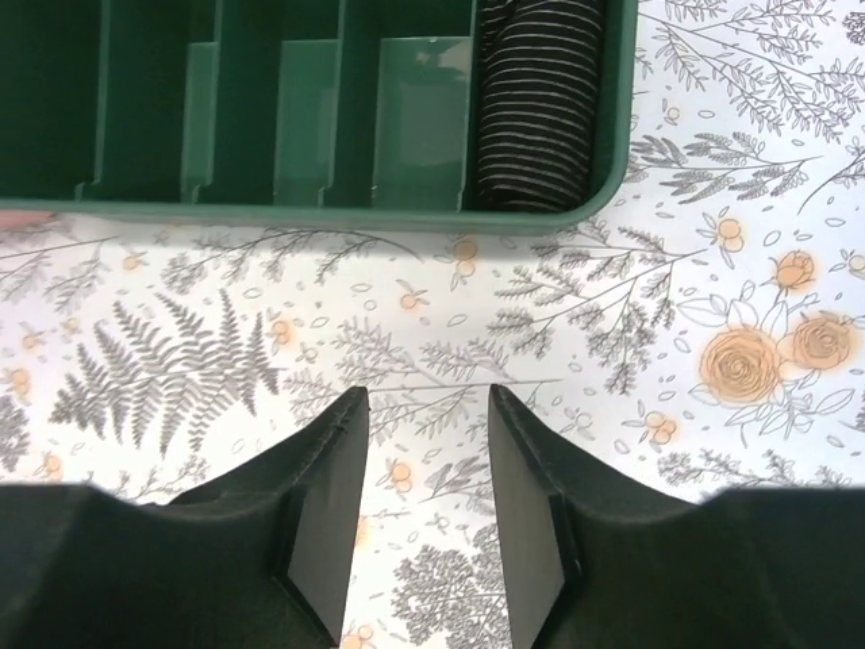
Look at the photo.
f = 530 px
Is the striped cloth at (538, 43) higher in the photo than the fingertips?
yes
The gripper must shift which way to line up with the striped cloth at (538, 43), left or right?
right
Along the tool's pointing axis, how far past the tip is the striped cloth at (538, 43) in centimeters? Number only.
16.5
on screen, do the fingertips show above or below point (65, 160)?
below
